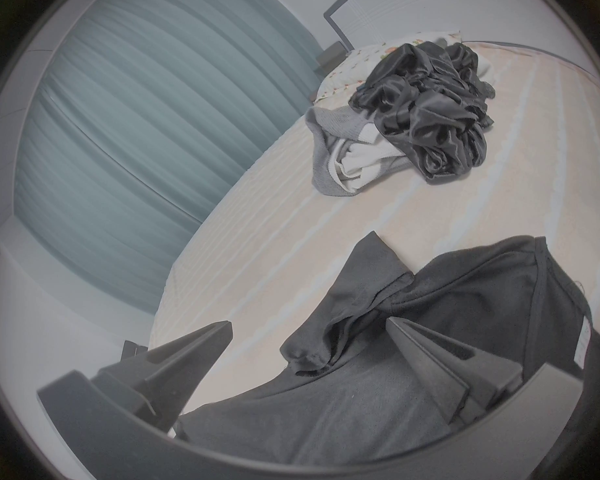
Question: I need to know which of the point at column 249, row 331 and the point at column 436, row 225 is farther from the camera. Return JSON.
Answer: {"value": "point at column 249, row 331"}

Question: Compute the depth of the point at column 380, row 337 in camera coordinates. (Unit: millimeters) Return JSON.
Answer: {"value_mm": 114}

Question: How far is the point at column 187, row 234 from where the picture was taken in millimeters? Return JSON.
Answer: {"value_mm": 1348}

